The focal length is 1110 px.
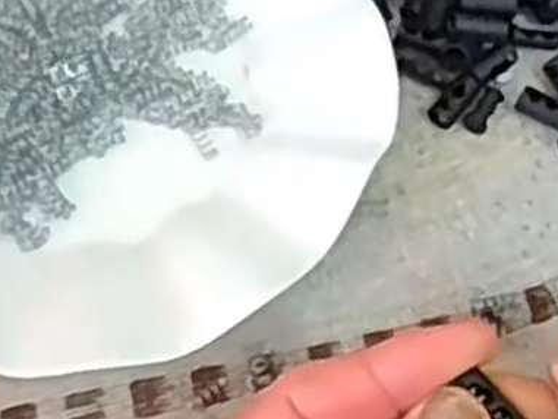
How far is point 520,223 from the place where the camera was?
0.346 meters

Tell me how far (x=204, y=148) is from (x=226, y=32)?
0.042m

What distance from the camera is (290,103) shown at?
13.67 inches

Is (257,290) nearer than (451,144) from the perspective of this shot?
Yes

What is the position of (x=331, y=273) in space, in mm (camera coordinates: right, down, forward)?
(16, 19, 338)

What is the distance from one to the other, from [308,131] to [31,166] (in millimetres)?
85

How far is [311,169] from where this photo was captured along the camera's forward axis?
0.334 meters

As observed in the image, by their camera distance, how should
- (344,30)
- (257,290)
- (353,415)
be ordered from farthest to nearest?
(344,30) → (257,290) → (353,415)

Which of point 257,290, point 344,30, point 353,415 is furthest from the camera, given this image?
point 344,30

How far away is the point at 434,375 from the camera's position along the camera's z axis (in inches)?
9.73

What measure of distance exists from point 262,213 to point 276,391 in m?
0.085

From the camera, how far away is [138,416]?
32.1 cm

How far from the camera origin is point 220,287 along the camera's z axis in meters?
0.320

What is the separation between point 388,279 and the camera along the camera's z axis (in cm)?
33.9

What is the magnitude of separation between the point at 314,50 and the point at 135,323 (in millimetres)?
104

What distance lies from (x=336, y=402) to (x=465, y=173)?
123 mm

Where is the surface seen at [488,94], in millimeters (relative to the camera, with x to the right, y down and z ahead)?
(68, -37, 359)

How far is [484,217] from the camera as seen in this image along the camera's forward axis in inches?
13.66

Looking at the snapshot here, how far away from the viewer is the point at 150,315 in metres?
0.316

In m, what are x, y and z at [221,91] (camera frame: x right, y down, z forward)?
(-0.018, -0.038, 0.354)

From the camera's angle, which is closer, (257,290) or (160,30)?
(257,290)

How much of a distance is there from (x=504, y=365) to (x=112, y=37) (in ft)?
0.565
